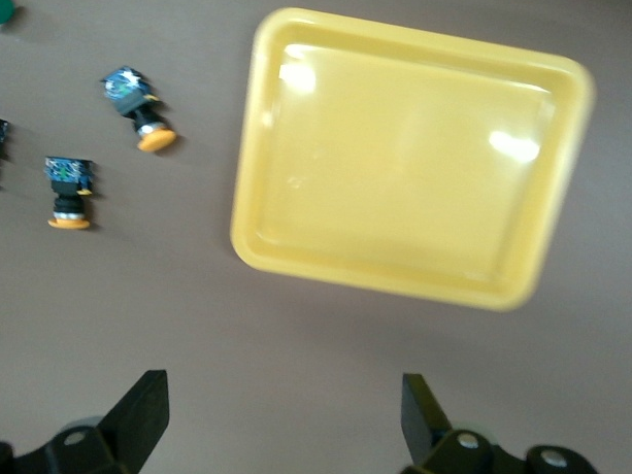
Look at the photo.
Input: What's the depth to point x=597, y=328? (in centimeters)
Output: about 47.1 centimeters
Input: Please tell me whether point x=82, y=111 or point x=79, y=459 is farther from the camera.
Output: point x=82, y=111
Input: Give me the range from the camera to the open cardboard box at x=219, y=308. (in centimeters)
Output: not found
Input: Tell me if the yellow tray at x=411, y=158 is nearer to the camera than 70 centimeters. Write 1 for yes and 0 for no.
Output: 1
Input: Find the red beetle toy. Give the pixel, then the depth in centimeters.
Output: red beetle toy not visible
